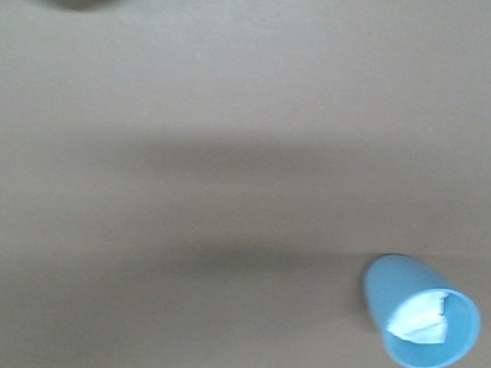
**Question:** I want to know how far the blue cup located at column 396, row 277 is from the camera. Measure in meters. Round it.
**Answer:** 0.43

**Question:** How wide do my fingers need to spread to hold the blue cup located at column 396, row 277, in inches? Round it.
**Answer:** 3

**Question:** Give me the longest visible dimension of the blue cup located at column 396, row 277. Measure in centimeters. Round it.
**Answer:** 11

